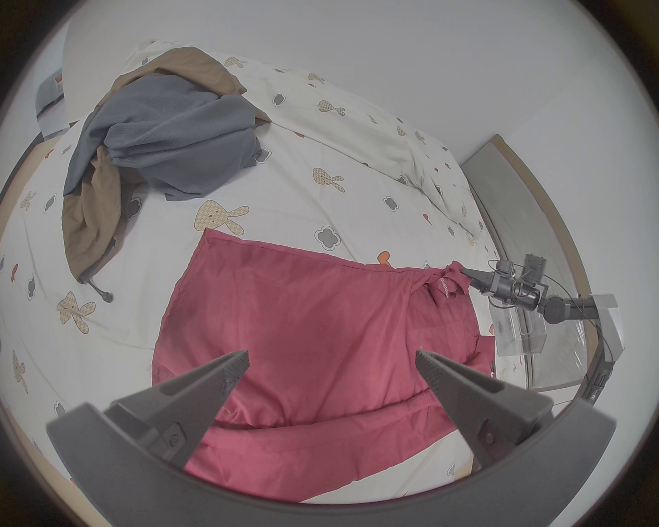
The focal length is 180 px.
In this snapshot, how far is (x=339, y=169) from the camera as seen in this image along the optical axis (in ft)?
1.348

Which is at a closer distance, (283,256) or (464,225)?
(283,256)

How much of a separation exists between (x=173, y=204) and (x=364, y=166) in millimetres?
465

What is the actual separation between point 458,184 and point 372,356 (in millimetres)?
811

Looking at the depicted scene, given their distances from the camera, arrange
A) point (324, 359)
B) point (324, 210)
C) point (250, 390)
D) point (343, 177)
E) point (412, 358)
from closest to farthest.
point (250, 390) → point (324, 359) → point (412, 358) → point (324, 210) → point (343, 177)

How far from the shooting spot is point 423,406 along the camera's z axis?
21.3cm

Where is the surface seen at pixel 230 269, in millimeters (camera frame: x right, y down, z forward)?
(-125, 6, 208)

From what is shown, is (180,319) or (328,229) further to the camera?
(328,229)

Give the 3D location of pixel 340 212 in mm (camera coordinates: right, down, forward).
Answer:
(21, -102, 344)

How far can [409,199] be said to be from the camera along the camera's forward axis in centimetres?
49.4

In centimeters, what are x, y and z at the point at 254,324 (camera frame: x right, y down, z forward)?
(-8.9, 7.0, 19.5)

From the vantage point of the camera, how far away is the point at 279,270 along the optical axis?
23.4cm

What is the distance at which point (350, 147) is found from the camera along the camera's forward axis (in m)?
0.450

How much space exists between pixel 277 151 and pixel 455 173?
0.827 meters

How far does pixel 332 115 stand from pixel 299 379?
60.1 cm

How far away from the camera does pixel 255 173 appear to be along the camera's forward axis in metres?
0.298

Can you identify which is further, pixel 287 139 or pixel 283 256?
pixel 287 139

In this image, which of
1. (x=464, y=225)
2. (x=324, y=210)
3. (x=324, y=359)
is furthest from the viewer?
(x=464, y=225)

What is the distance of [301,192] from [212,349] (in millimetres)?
290

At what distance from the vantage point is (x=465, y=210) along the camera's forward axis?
1.772ft

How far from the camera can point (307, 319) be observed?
225mm

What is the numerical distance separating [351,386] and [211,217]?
309mm

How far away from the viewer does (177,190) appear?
8.18 inches
